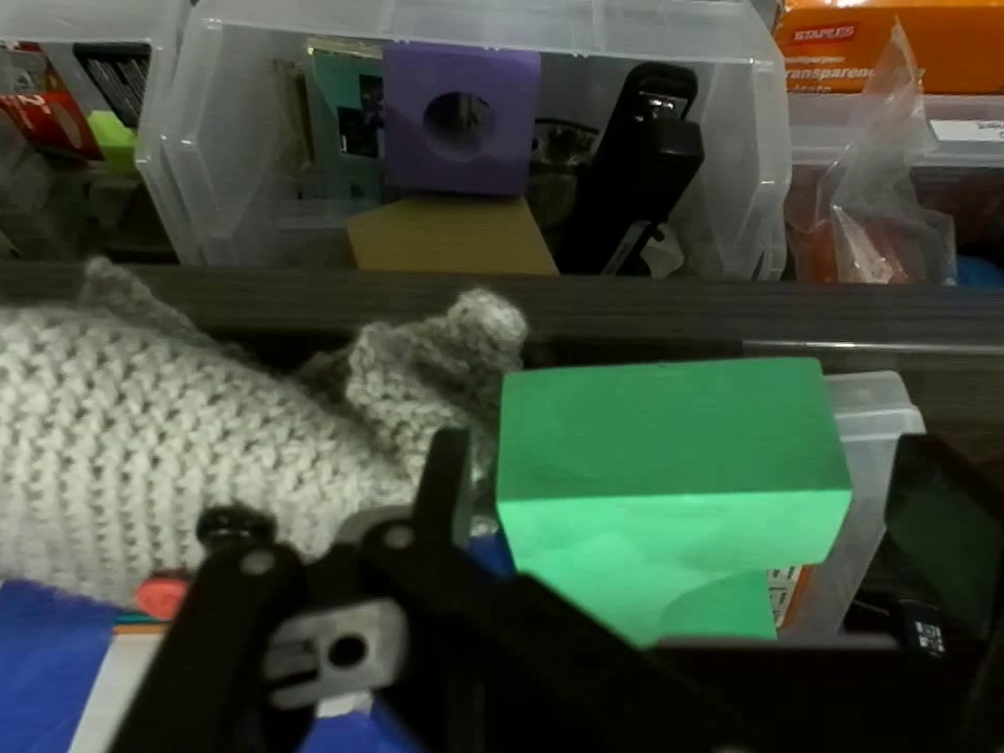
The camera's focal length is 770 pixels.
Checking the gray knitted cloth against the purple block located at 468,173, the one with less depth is the gray knitted cloth.
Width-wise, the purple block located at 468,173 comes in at 7 cm.
